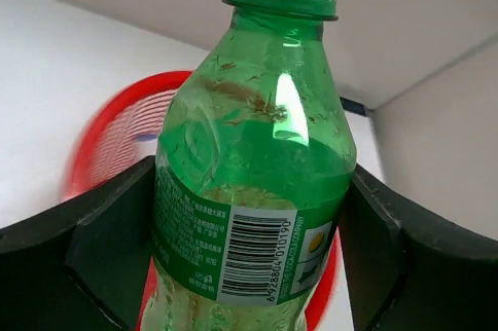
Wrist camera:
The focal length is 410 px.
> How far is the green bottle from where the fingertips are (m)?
0.05 m
